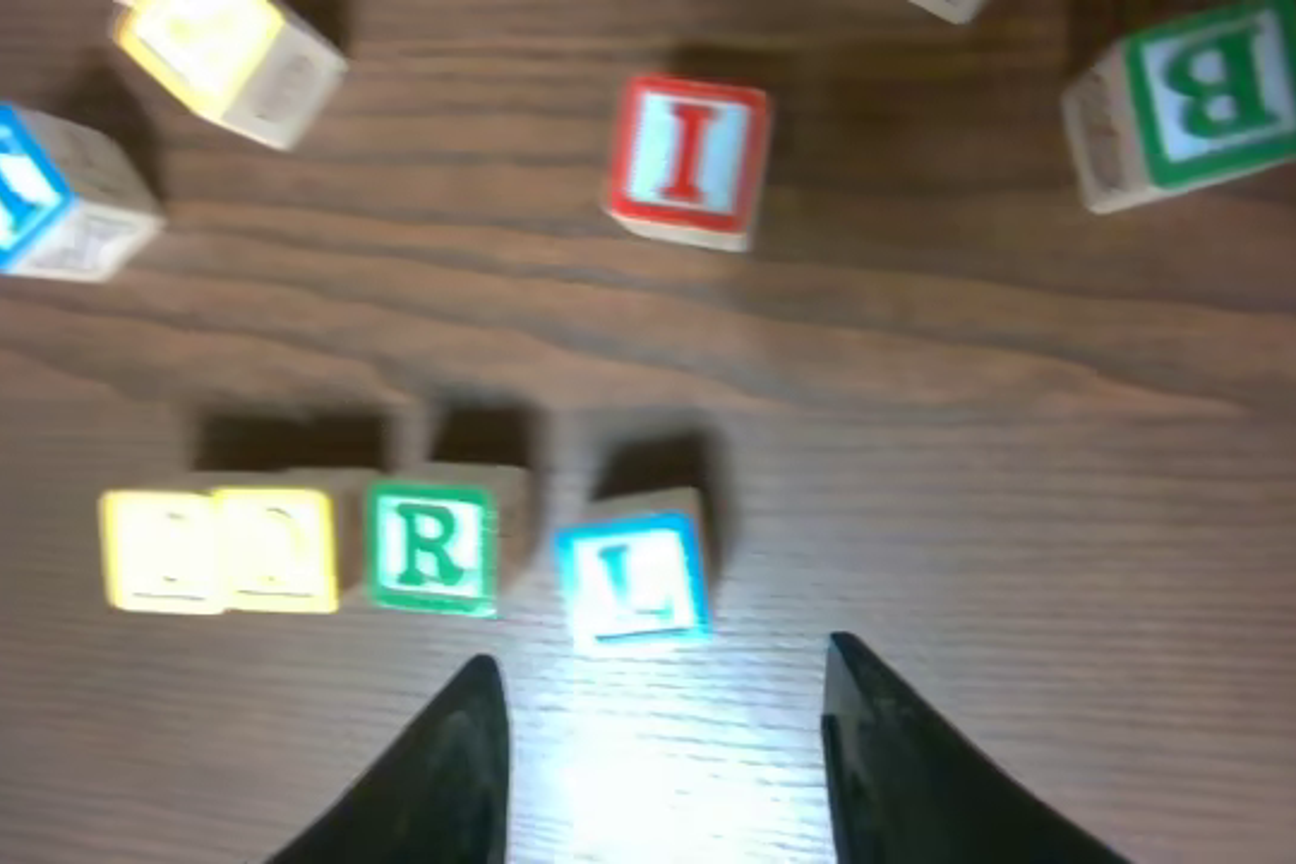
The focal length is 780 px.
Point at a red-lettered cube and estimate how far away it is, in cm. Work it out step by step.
Pixel: (690, 142)
Edge pixels: (615, 151), (762, 173)
Size in the image = √((762 - 615)² + (173 - 151)²) = 149 px
Physical size ≈ 3.1 cm
Depth = focal length × physical size / size in the image = 780 × 3.1 / 149 = 16.2 cm
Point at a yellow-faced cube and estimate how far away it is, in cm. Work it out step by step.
Pixel: (157, 524)
Edge pixels: (164, 493), (164, 610)
Size in the image = 610 - 493 = 117 px
Physical size ≈ 3.0 cm
Depth = focal length × physical size / size in the image = 780 × 3.0 / 117 = 20.0 cm
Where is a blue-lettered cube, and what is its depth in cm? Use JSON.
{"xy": [34, 183], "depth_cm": 18.4}
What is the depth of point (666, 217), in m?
0.163
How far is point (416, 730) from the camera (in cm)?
7.5
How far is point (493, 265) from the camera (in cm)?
20.0
